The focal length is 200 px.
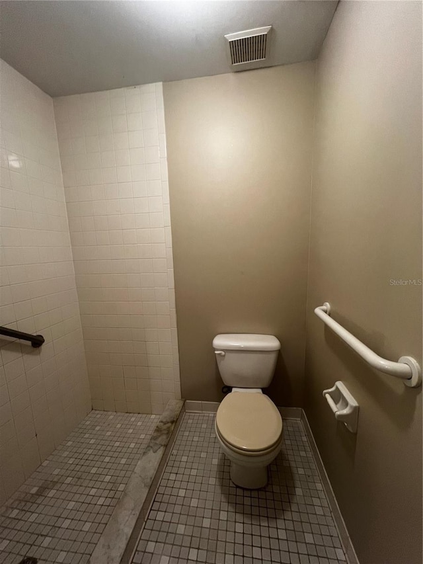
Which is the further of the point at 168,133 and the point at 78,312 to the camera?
the point at 78,312

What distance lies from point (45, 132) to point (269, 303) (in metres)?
1.88

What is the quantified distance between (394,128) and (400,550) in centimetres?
117

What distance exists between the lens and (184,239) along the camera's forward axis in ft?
4.68

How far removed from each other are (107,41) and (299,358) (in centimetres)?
216

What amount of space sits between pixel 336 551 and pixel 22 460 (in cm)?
163

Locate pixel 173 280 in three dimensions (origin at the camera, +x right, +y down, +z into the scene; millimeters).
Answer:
(-276, -10, 1485)

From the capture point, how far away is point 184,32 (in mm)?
1004

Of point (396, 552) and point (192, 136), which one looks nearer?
point (396, 552)

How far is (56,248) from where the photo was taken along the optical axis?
1.41 meters

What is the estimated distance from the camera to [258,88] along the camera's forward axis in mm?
1228

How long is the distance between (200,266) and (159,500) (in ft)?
4.29

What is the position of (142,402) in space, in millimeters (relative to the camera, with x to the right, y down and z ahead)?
(-557, 976, 1647)

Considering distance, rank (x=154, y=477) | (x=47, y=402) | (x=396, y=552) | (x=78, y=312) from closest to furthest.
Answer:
(x=396, y=552) → (x=154, y=477) → (x=47, y=402) → (x=78, y=312)

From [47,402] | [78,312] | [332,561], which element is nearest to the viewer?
[332,561]

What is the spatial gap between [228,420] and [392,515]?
626mm

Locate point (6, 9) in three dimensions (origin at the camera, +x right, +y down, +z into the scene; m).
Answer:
(-0.88, -1.17, 0.87)

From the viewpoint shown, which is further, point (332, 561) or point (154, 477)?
point (154, 477)

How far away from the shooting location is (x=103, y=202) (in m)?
1.45

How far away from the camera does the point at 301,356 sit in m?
1.46

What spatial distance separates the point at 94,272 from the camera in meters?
1.54

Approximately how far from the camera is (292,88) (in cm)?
121

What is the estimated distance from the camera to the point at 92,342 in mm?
1616
